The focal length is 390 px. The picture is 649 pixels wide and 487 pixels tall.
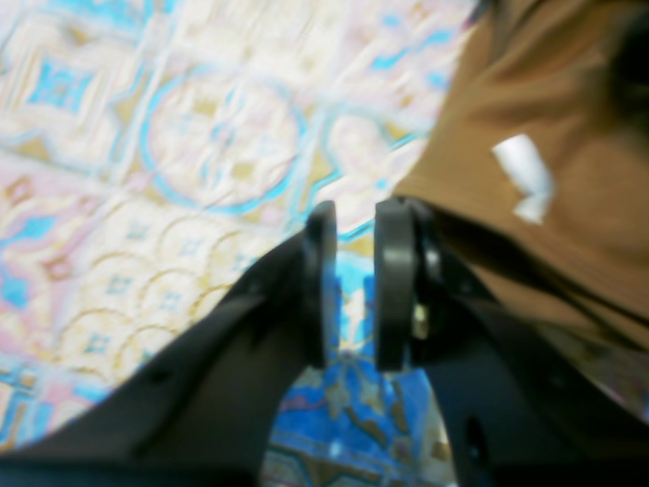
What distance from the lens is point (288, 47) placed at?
238mm

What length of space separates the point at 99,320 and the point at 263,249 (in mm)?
85

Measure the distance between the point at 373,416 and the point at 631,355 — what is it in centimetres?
14.1

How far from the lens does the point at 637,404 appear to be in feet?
0.607

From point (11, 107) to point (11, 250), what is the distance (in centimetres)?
8.0

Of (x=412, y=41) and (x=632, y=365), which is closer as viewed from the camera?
(x=632, y=365)

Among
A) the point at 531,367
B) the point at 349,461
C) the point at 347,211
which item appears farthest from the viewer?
the point at 347,211

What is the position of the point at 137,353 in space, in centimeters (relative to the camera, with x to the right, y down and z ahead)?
(-8.9, 5.3, 19.9)

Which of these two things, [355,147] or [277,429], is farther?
[355,147]

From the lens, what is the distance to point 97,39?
0.786ft

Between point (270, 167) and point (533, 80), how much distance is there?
0.447ft

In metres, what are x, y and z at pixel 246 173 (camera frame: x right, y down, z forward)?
(-0.041, -0.038, 0.220)

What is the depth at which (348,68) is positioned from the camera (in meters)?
0.234

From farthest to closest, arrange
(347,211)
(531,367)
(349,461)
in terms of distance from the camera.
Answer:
(347,211) > (349,461) > (531,367)

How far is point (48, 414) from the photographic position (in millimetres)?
195

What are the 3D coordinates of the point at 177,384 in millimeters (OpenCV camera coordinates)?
(-22, 21, 61)

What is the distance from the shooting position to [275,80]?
0.233 metres

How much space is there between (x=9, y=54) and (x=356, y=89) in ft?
0.636

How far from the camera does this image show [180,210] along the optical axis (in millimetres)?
216

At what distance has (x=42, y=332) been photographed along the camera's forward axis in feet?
0.668

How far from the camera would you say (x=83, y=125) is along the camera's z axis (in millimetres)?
227

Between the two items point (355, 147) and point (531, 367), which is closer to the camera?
point (531, 367)

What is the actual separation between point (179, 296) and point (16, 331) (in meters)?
0.077
